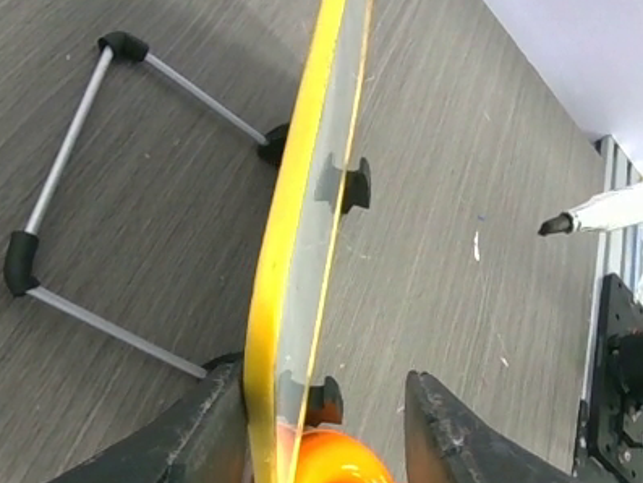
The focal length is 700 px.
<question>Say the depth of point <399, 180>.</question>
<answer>About 49.3 cm.</answer>
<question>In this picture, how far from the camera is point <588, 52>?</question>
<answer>About 73.8 cm.</answer>
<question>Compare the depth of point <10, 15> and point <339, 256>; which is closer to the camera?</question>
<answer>Point <10, 15>.</answer>
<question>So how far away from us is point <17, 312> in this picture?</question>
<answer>About 28.0 cm.</answer>
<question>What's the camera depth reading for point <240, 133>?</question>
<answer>About 40.3 cm.</answer>
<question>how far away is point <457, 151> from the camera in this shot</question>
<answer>About 56.1 cm.</answer>
